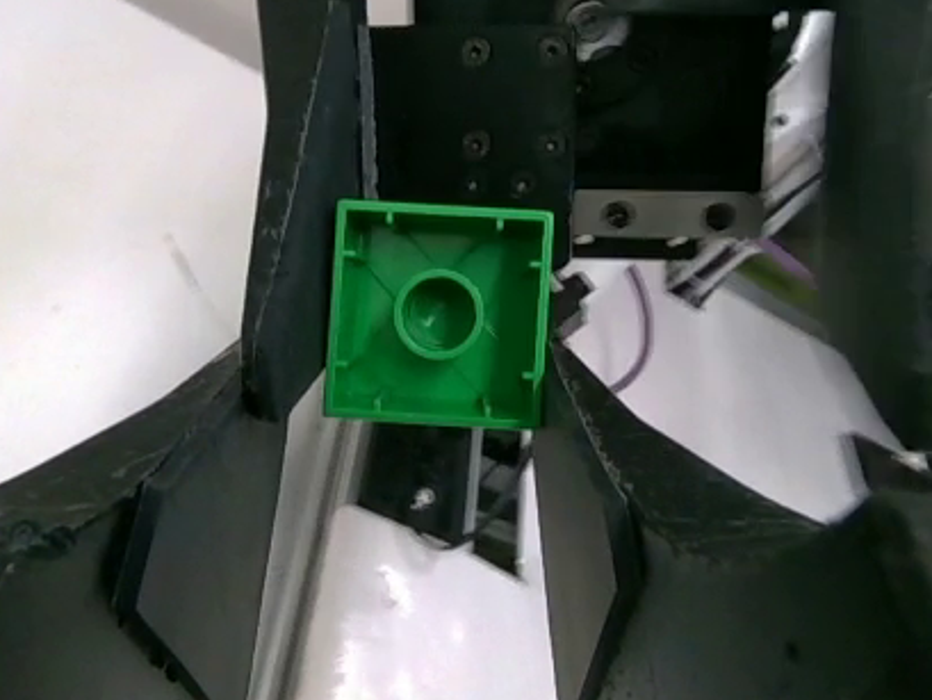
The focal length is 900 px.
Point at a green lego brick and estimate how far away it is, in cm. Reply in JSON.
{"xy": [440, 288], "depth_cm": 14.5}
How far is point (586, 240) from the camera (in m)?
0.19
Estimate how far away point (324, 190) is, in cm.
13.9
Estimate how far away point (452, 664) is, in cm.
47.7
